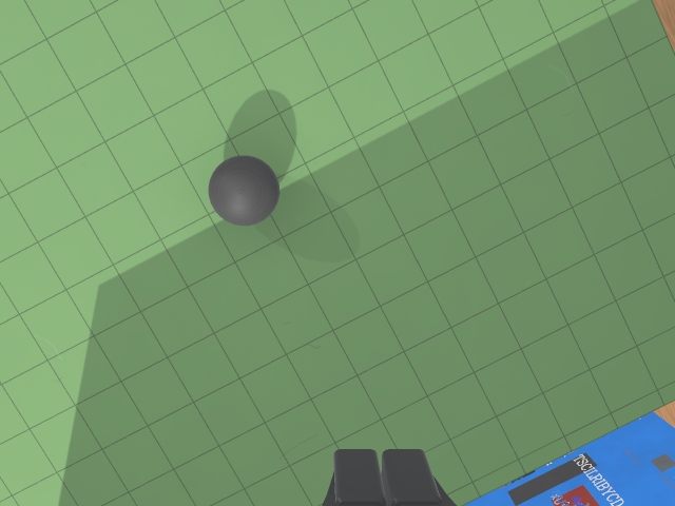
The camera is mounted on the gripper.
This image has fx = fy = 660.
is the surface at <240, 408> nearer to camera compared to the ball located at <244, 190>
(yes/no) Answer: No
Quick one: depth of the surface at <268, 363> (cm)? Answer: 43.6 cm
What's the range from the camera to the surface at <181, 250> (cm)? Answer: 42.4 cm
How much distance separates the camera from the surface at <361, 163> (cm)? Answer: 41.9 cm
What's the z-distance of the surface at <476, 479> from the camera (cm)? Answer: 45.2 cm
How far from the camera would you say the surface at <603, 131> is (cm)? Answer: 42.0 cm
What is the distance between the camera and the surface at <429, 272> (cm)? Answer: 43.0 cm
